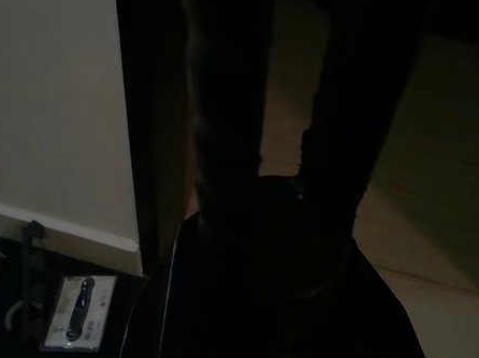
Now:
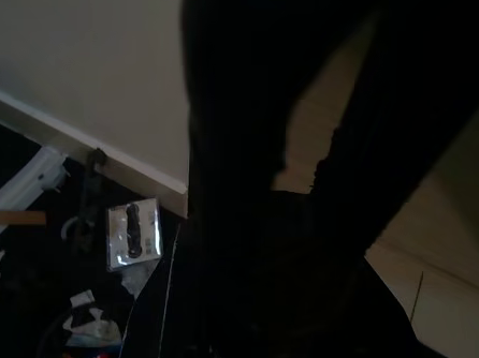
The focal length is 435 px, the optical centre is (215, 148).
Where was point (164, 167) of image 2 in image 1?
[110, 227]
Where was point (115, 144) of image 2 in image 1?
[52, 212]
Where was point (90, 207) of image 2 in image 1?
[35, 287]
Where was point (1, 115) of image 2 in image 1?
out of view
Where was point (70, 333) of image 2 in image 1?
out of view
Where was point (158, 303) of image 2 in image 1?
on the gripper
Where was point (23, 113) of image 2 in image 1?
out of view
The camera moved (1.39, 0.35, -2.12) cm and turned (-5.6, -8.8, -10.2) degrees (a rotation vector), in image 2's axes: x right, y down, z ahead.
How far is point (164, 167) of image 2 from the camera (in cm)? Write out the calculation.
Match in image 1: (110, 227)
Lens distortion: small
With the camera's turn undone = (110, 227) rotated by (5.6, 8.8, 10.2) degrees = (171, 169)
Shift in x = 171 - 164 = 7 px, too small to triangulate
Estimated depth ≈ 74.8 cm
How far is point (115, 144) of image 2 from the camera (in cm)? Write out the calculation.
Match in image 1: (52, 212)
Lens distortion: small
With the camera's turn undone = (52, 212) rotated by (5.6, 8.8, 10.2) degrees = (121, 145)
Shift in x = 121 - 115 = 6 px, too small to triangulate
Estimated depth ≈ 77.4 cm
